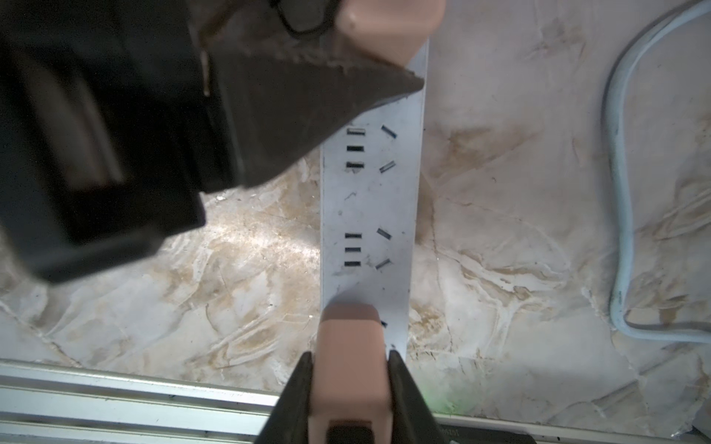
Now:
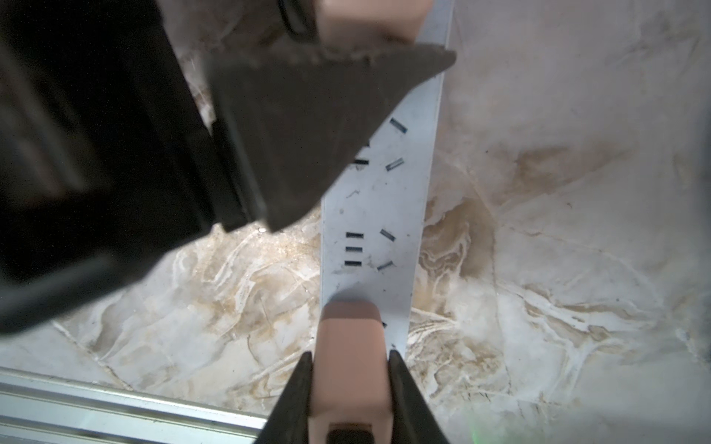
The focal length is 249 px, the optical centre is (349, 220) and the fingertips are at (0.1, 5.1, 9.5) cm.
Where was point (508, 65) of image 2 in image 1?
[441, 55]
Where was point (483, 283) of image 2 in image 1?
[425, 249]
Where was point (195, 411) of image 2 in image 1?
[151, 385]
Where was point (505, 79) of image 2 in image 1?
[439, 67]
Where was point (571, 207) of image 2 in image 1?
[495, 181]
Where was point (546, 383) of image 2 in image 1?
[482, 340]
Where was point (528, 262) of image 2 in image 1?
[462, 230]
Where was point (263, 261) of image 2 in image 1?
[221, 228]
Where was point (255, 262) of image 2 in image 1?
[213, 229]
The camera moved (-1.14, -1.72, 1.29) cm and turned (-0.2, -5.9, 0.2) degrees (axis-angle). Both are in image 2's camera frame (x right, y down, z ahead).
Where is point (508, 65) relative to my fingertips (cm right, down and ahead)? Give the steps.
Match in image 1: (441, 55)
Lens distortion: small
Without the rotation = (441, 55) rotated by (0.2, 5.9, -0.2) degrees = (471, 46)
Disparity in x = 471 - 508 = -37 px
Pixels from centre = 471 - 349 = 122 px
Depth = (focal length × move right - pixels from centre × move ahead) / disparity = (249 × (-1.14) - 122 × 1.29) / (-37) = (-283.86 - 157.38) / (-37) = -441.24 / (-37) = 11.9 cm
Right of the camera ≈ 7.6 cm
Down from the camera ≈ -6.9 cm
Offset = (right, down, depth) - fingertips = (7.6, -6.9, 11.9) - (0.1, 5.1, 9.5) = (7.5, -12.0, 2.4) cm
Is that point where the fingertips would close? no
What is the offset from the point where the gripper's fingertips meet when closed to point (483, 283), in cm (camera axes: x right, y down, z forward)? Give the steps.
Match in image 1: (425, 249)
Lens distortion: small
Without the rotation = (425, 249) rotated by (0.2, 5.9, -0.2) degrees = (454, 249)
Disparity in y = 249 - 283 = -34 px
Pixels from centre = 249 - 220 = 29 px
Depth = (focal length × move down - pixels from centre × move ahead) / disparity = (249 × (-1.72) - 29 × 1.29) / (-34) = (-428.28 - 37.41) / (-34) = -465.69 / (-34) = 13.7 cm
Right of the camera ≈ 7.3 cm
Down from the camera ≈ 3.3 cm
Offset = (right, down, depth) - fingertips = (7.3, 3.3, 13.7) - (0.1, 5.1, 9.5) = (7.2, -1.8, 4.2) cm
Is that point where the fingertips would close? no
